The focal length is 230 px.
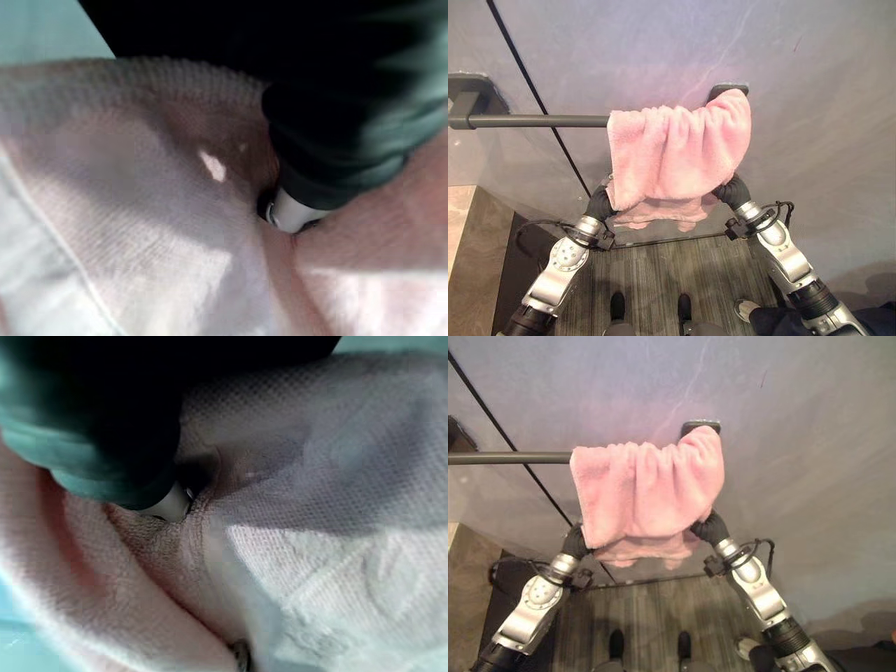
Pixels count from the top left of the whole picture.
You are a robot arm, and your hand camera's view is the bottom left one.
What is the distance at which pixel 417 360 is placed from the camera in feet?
0.291

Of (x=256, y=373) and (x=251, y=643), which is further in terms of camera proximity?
(x=251, y=643)

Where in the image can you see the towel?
[338,510]

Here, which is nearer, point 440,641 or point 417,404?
point 417,404

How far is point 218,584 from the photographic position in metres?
0.111

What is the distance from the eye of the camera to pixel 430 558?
0.111 meters

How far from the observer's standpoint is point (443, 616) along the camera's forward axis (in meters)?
0.118

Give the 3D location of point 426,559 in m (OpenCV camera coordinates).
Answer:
(0.093, 0.026, 0.111)

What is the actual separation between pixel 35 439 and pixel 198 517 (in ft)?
0.182

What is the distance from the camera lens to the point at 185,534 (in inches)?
3.66

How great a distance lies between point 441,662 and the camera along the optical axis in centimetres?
12.6

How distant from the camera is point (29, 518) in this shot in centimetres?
9.0

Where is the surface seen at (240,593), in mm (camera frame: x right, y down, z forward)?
(8, 45, 115)

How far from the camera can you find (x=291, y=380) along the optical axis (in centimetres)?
9.3

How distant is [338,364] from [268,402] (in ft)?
0.097

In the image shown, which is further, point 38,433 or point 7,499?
point 7,499

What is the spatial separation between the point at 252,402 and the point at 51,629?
11.9cm

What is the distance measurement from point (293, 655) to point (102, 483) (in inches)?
5.67
